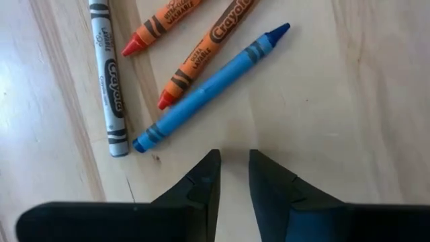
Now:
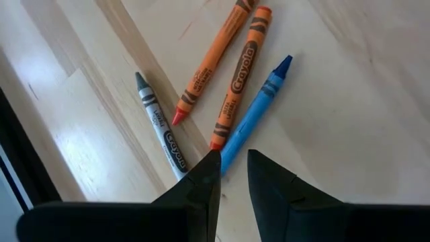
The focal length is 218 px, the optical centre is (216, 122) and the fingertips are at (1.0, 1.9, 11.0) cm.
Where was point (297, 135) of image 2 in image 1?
[264, 114]
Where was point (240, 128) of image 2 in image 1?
[206, 87]
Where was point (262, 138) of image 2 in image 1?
[226, 106]
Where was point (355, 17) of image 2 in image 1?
[361, 10]
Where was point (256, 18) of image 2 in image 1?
out of view
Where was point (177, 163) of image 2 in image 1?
[111, 103]
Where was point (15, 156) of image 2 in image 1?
out of view
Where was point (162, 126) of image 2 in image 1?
[107, 50]
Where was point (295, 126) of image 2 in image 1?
[265, 103]
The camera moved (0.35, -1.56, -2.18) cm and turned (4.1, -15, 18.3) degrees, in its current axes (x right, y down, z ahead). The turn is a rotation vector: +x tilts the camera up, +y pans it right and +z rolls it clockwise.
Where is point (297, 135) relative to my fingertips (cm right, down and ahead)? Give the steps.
In image 1: (264, 114)
Lens distortion: small
With the camera's turn undone = (264, 114) rotated by (-4.1, 15, -18.3) degrees = (325, 104)
Disparity in y = 104 - 135 = -31 px
Pixels from centre = 104 - 122 = -18 px
Depth = (focal length * move down - pixels from centre * move ahead) / disparity = (218 * (-1.56) - (-18) * (-2.18)) / (-31) = (-340.08 - 39.24) / (-31) = -379.32 / (-31) = 12.2 cm
Right of the camera = (x - centre x) * depth / focal length = (297 - 216) * 12.2 / 218 = 4.5 cm
Down from the camera = (y - centre y) * depth / focal length = (135 - 122) * 12.2 / 218 = 0.7 cm
Offset = (right, down, depth) - fingertips = (4.5, 0.7, 12.2) - (1.0, 1.9, 11.0) = (3.5, -1.2, 1.2) cm
Would closing now pinch that exact spot? no
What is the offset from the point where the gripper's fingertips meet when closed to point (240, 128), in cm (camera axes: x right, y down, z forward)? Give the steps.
In image 1: (206, 87)
Lens distortion: small
With the camera's turn undone = (206, 87) rotated by (-4.1, 15, -18.3) degrees = (254, 98)
Disparity in y = 98 - 128 = -30 px
Pixels from centre = 98 - 122 = -24 px
Depth = (focal length * move down - pixels from centre * move ahead) / disparity = (218 * (-1.56) - (-24) * (-2.18)) / (-30) = (-340.08 - 52.32) / (-30) = -392.4 / (-30) = 13.1 cm
Right of the camera = (x - centre x) * depth / focal length = (240 - 216) * 13.1 / 218 = 1.4 cm
Down from the camera = (y - centre y) * depth / focal length = (128 - 122) * 13.1 / 218 = 0.4 cm
Offset = (right, down, depth) - fingertips = (1.4, 0.4, 13.1) - (1.0, 1.9, 11.0) = (0.4, -1.5, 2.1) cm
Would closing now pinch that exact spot? no
